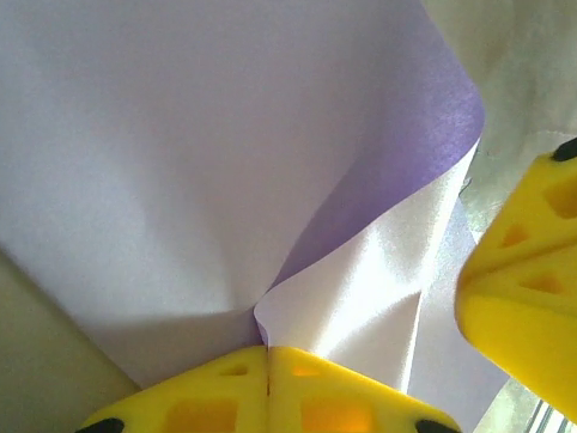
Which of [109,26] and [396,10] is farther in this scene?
[396,10]

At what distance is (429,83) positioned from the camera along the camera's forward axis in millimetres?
121

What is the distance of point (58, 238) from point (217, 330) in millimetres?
34

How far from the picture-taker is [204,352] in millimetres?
85

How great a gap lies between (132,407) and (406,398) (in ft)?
0.132

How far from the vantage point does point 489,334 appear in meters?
0.091

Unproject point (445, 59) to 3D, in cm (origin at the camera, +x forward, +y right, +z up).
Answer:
(12.4, 4.1, 4.2)

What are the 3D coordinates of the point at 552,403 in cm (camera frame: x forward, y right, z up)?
(8.9, 4.8, -3.4)

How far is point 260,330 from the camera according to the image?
9.4 centimetres

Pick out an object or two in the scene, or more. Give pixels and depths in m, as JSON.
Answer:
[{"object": "sheet", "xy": [129, 122], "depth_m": 0.068}]

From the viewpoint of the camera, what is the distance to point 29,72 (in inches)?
2.28

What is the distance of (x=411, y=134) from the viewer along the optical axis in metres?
0.119

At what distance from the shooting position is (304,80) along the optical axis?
0.091 metres

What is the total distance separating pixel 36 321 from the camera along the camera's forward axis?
0.210ft

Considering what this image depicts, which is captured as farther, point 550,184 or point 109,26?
point 550,184

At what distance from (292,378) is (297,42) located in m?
0.060

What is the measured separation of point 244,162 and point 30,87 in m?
0.037

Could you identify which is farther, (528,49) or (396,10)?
(528,49)
